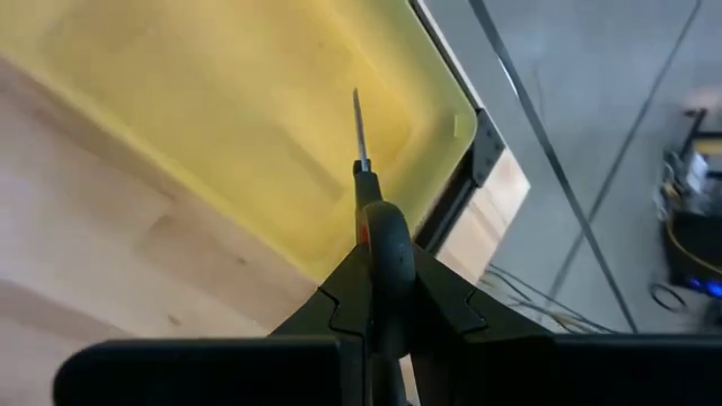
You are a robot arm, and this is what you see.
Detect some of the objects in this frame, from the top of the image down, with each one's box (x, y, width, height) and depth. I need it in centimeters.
yellow plastic tray: [0, 0, 476, 281]; 26.2 cm
black metal bracket: [410, 0, 95, 255]; 38.0 cm
black electronic device: [657, 108, 65, 191]; 342.1 cm

